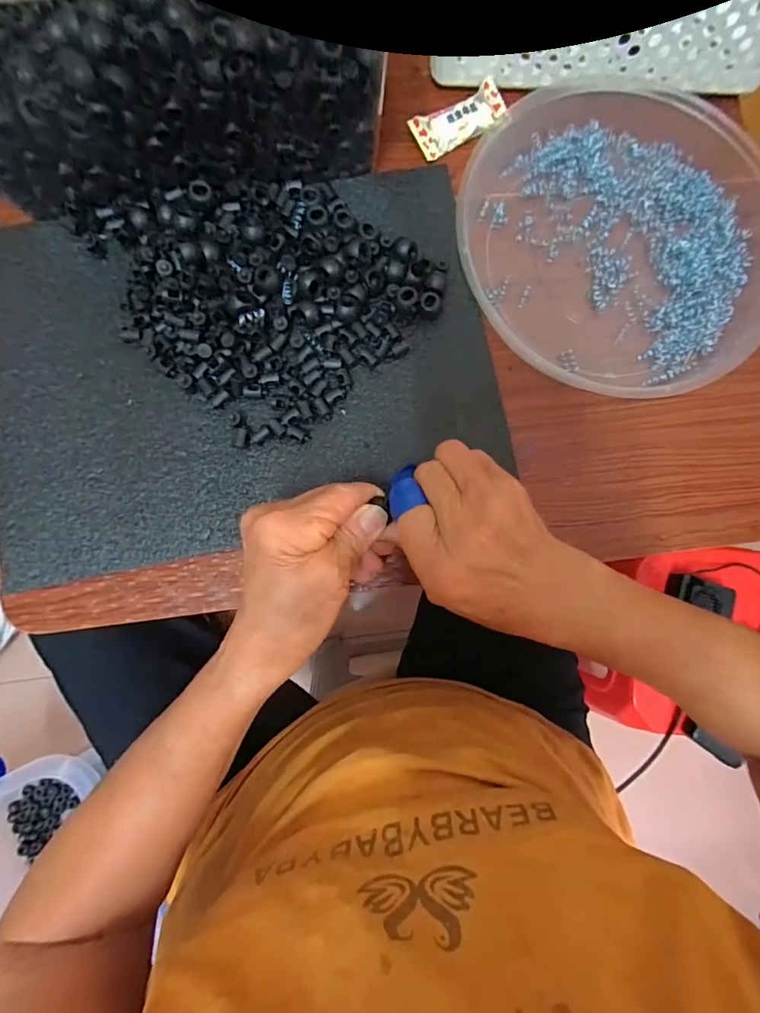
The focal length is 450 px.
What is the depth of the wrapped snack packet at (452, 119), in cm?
33.9
